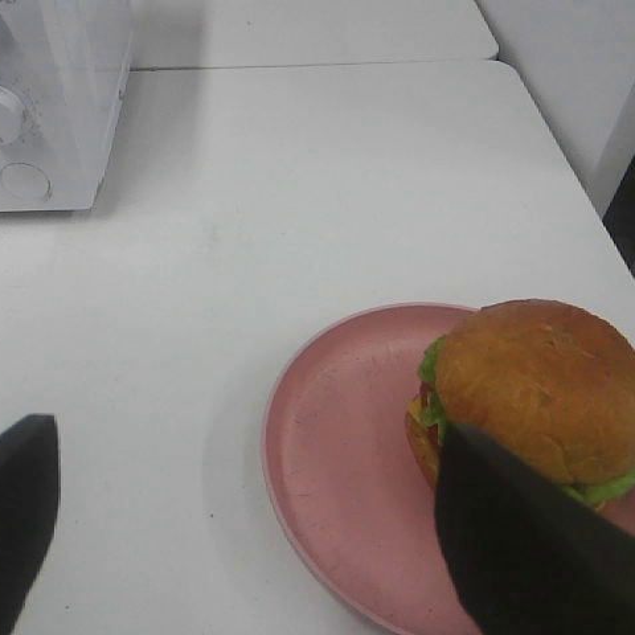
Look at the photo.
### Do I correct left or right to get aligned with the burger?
right

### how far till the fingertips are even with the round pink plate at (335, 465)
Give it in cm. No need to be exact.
22cm forward.

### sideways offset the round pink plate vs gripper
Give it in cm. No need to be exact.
Around 5cm to the right.

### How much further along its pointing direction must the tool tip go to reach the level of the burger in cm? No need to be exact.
Around 16cm forward.

